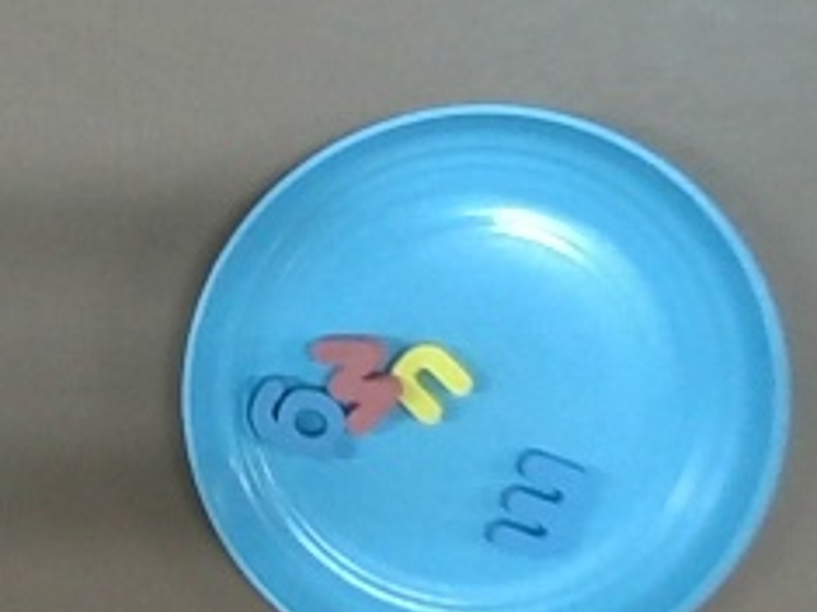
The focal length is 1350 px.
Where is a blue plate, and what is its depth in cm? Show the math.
Pixel: (491, 359)
Edges: (185, 398), (787, 398)
Size in the image = 787 - 185 = 602 px
True size: about 19.6 cm
Distance from the camera = focal length * true size / size in the image = 1350 * 19.6 / 602 = 44.0 cm
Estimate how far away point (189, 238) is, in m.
0.466
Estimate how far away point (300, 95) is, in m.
0.452
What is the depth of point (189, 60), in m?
0.454
